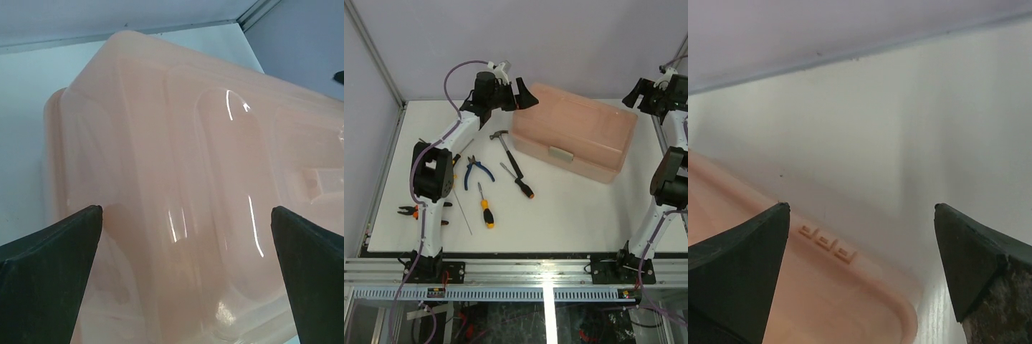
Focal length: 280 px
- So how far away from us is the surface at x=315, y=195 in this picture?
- roughly 253mm
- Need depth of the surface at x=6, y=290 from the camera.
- roughly 75mm
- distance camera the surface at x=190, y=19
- roughly 525mm
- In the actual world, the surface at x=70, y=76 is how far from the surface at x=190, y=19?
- roughly 284mm
